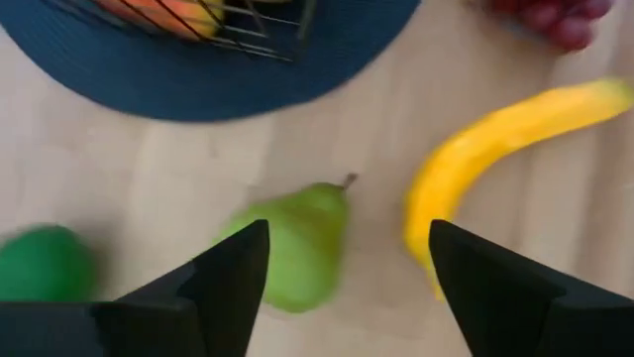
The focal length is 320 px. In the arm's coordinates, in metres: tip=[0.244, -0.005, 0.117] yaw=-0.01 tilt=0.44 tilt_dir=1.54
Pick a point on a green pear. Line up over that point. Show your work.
Green pear: at (294, 243)
Spot straight below the gripper: (335, 226)
Gap right in the picture ≈ -0.024 m
Gap up in the picture ≈ -0.008 m
Picture right, in the arm's axes = (cos(yaw), sin(yaw)) = (cos(-0.01), sin(-0.01)) = (1.000, -0.010)
Picture up, in the arm's axes = (-sin(yaw), cos(yaw)) = (0.010, 1.000)
Move = gap right × picture right + gap up × picture up = -0.024 × (1.000, -0.010) + (-0.008) × (0.010, 1.000) = (-0.024, -0.008) m
Target = tip + move = (0.244, -0.005) + (-0.024, -0.008) = (0.220, -0.013) m
Distance to move = √((-0.024)² + (-0.008)²) = 0.025 m
Already lined up (within 0.02 m)? 0.025 ≥ 0.02, so no
